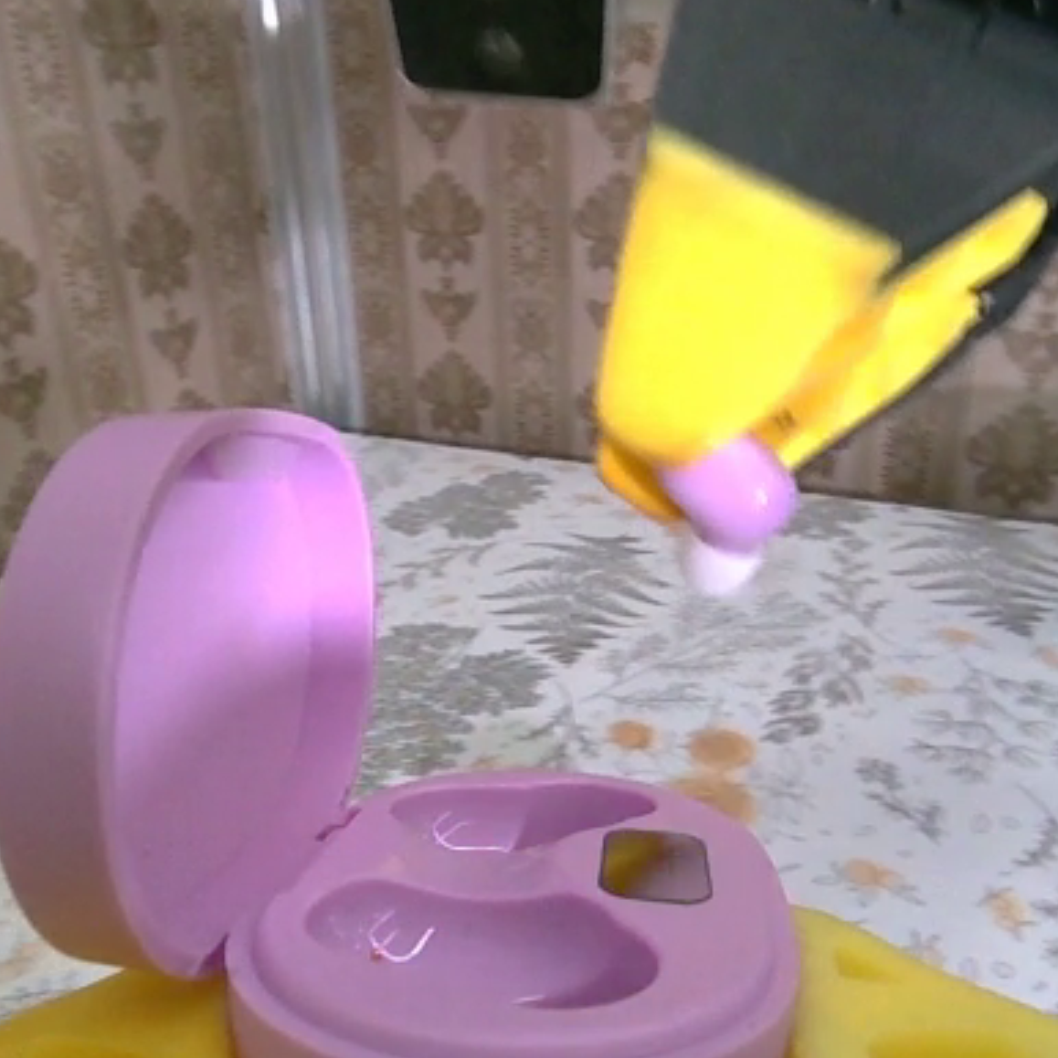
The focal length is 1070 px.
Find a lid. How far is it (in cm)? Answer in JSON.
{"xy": [179, 640], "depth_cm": 8.2}
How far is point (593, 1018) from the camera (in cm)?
6.0
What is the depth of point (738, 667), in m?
0.517
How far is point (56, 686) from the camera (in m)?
0.059
